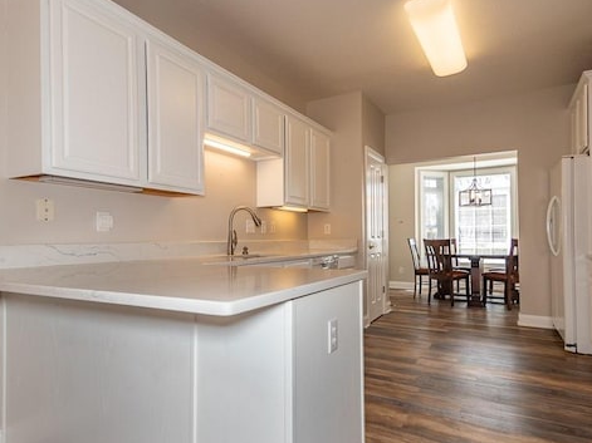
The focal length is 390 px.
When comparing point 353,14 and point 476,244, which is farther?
point 476,244

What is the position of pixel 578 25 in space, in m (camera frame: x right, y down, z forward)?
(2.23, -1.54, 3.04)

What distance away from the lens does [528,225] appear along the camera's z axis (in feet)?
14.5

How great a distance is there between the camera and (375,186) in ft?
16.0

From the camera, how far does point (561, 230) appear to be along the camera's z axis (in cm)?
351

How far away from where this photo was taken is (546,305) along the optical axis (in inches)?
169

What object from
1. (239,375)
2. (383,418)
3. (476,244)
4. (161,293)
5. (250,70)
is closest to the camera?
(161,293)

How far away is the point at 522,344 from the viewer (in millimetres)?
3612

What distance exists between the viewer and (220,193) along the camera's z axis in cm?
327

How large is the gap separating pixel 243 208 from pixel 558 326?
328cm

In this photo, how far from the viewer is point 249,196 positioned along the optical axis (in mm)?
3615

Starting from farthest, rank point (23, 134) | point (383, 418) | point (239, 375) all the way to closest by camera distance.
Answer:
point (383, 418) → point (23, 134) → point (239, 375)

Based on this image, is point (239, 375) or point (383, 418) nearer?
point (239, 375)

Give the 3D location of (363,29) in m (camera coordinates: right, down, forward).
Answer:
(0.54, -1.52, 3.08)

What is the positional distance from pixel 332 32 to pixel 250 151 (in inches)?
45.6

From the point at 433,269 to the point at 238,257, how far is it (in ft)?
13.4

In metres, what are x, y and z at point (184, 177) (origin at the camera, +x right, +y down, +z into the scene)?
(-0.70, -0.28, 2.45)

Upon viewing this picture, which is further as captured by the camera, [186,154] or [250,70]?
[250,70]

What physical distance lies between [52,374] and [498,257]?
5.59 metres

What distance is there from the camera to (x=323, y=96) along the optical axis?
4.58m

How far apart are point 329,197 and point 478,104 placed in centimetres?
218

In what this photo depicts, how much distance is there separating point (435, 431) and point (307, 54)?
3.07 metres

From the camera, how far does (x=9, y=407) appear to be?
1829mm
